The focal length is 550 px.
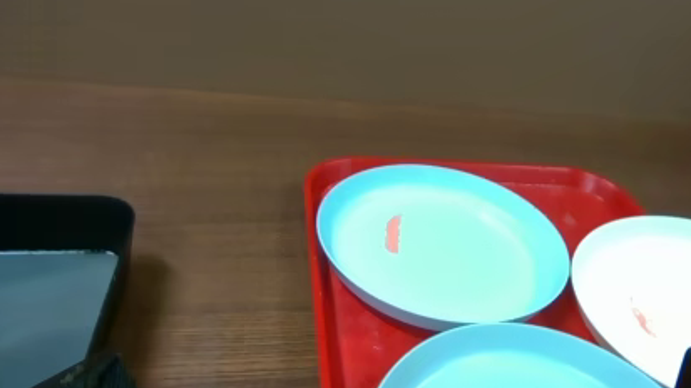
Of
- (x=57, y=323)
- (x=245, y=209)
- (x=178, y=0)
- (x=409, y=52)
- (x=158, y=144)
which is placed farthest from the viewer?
(x=409, y=52)

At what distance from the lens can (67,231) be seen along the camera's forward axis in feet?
1.171

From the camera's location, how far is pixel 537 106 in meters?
0.658

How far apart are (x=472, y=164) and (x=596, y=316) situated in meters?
0.193

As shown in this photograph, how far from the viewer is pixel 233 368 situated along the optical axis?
30.6 cm

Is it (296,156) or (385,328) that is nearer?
(385,328)

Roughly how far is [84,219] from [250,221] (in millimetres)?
111

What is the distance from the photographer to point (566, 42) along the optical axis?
0.613m

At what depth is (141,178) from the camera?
45.2 cm

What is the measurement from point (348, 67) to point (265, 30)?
9.7 cm

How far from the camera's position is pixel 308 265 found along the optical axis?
1.263ft

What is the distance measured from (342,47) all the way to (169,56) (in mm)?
180

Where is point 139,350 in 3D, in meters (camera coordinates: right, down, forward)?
(-0.112, 0.086, 0.311)

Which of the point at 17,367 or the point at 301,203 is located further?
the point at 301,203

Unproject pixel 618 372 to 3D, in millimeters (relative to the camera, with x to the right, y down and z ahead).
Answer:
(156, 103, 297)

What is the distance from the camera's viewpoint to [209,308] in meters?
0.342

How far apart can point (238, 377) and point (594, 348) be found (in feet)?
0.665

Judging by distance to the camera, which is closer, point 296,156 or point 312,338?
point 312,338

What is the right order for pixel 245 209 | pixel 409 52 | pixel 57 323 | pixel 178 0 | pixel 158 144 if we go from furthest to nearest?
pixel 409 52
pixel 178 0
pixel 158 144
pixel 245 209
pixel 57 323

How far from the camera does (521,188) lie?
1.614 ft

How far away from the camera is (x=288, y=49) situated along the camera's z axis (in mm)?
593

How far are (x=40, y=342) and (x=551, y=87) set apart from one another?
0.574 meters

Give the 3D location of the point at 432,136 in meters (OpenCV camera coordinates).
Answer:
(0.094, -0.062, 0.576)
